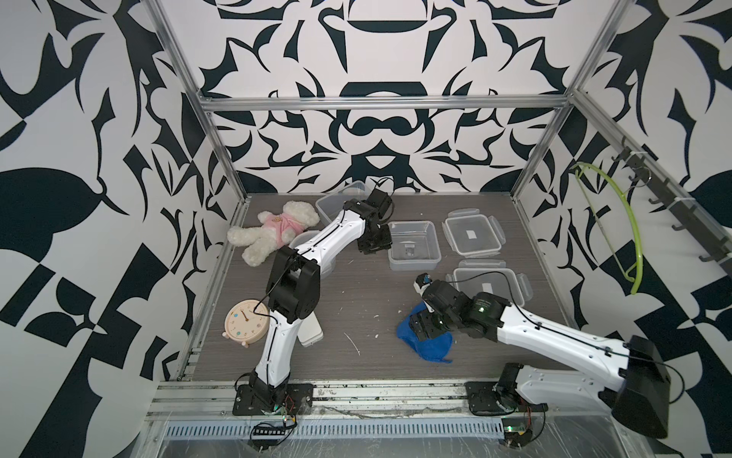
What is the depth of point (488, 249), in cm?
104.8
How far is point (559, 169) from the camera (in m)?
1.003
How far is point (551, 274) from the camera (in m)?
1.049
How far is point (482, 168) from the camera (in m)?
1.179
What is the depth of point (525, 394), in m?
0.620
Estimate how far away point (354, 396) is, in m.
0.763
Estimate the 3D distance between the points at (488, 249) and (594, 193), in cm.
35.2
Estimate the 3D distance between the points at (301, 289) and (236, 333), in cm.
43.6
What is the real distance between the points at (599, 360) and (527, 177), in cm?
89.1
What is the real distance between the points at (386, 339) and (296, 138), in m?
0.759
